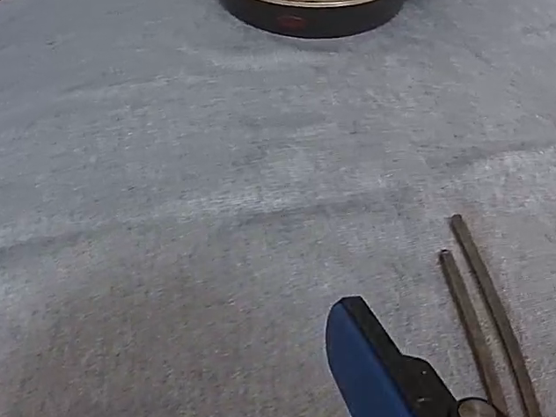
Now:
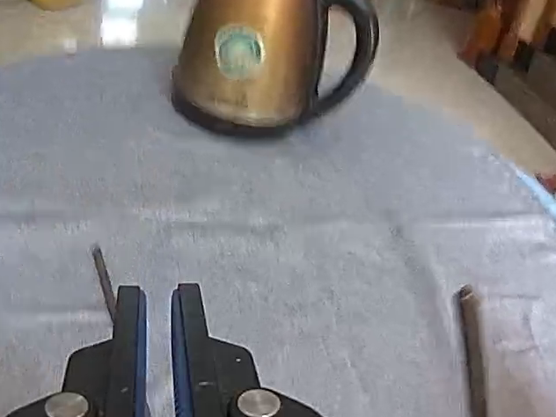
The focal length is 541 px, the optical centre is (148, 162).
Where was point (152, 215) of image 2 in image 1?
[198, 211]
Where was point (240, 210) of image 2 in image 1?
[344, 168]
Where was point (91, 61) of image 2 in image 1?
out of view
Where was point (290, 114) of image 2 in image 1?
out of view
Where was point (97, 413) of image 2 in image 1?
on the gripper
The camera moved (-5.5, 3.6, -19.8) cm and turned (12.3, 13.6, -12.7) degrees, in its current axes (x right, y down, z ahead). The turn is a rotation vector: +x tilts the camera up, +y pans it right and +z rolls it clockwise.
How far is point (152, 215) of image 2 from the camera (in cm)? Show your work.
In image 1: (198, 211)
Lens distortion: small
With the camera's turn undone = (198, 211) rotated by (-12.3, -13.6, 12.7) degrees = (43, 329)
Shift in y = 329 - 215 = 114 px
Pixels from centre = 329 - 162 = 167 px
Depth = (focal length · move down - pixels from centre · move ahead) / shift = (541 · 3.6 - 167 · (-19.8)) / 114 = (1947.6 - (-3306.6)) / 114 = 5254.2 / 114 = 46.1 cm
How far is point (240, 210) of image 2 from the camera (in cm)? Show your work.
In image 1: (344, 168)
Lens distortion: too large to triangulate
Depth ≈ 48.5 cm
